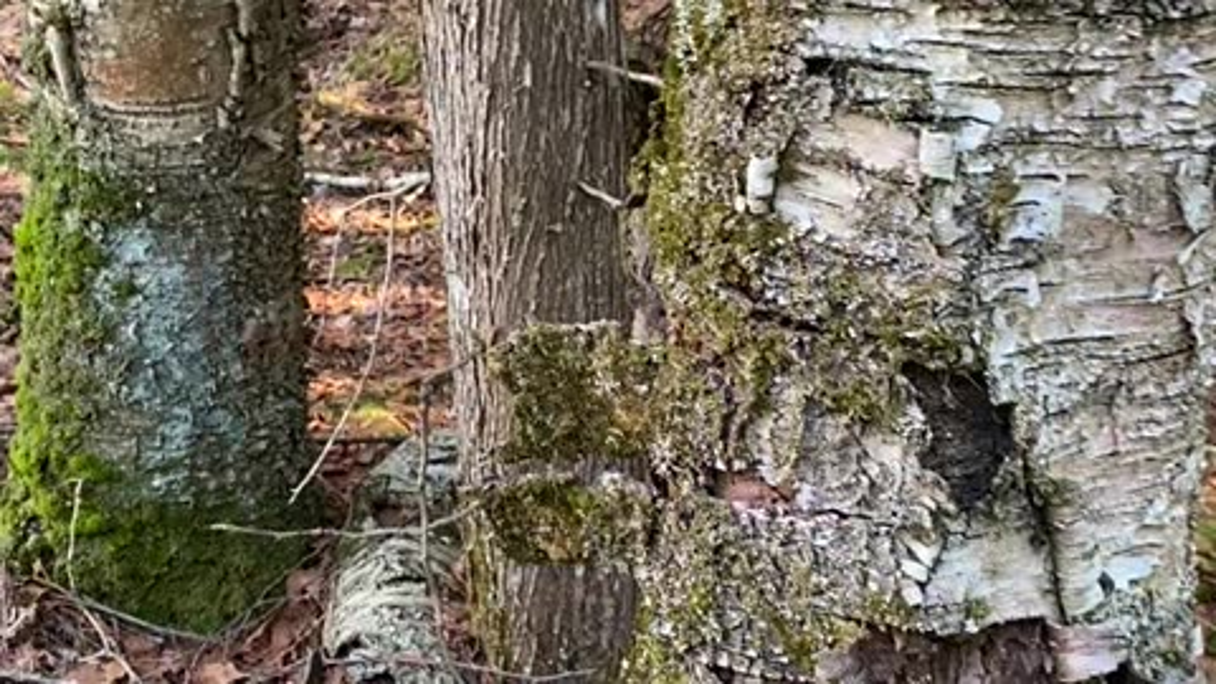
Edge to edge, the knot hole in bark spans 7 cm.
